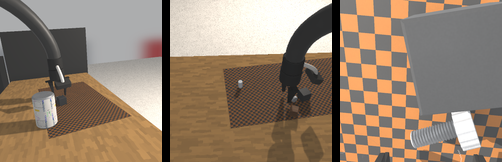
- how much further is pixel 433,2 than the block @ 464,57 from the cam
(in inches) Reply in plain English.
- Pixel 433,2 sits 1.0 in further back.
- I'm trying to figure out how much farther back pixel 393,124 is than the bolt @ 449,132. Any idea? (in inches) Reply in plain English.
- Looks like 0.8 in.
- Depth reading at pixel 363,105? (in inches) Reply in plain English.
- About 4.2 in from the camera.
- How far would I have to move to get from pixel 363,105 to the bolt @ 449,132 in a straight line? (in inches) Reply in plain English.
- Straight line: 2.1 in.
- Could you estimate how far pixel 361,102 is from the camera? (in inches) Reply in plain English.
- Depth: 4.2 in.
